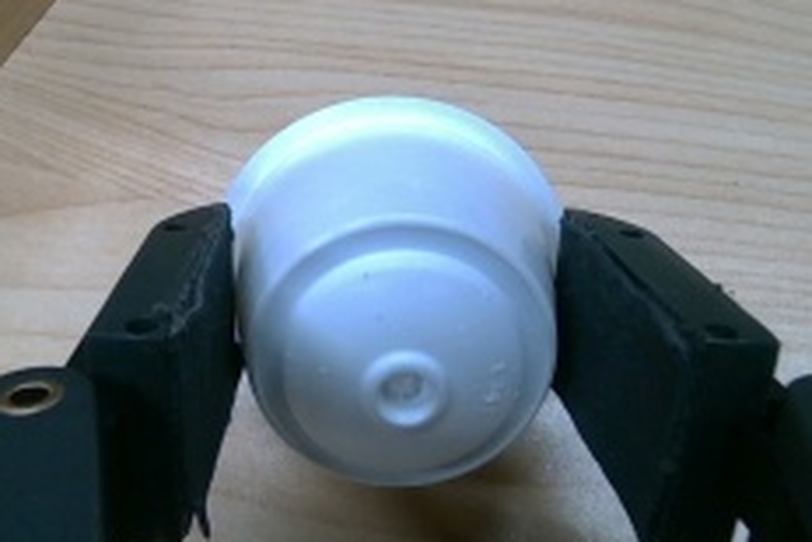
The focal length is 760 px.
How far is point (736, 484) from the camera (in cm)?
7.2
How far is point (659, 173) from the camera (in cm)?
14.6
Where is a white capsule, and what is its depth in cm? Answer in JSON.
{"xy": [397, 298], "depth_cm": 8.1}
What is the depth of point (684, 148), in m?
0.149
